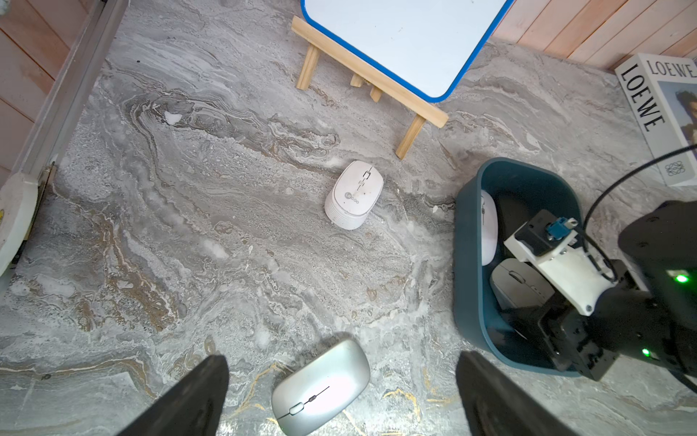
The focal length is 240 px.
Of the dark teal storage box near (467, 263) and the silver mouse near (320, 384), which would the gripper's fingertips have to travel a shorter distance to reach?
The silver mouse
Would the white ribbed mouse near (354, 194) be too far away for the gripper fingertips to reach if they can move at most 18 cm in a straight line?
Yes
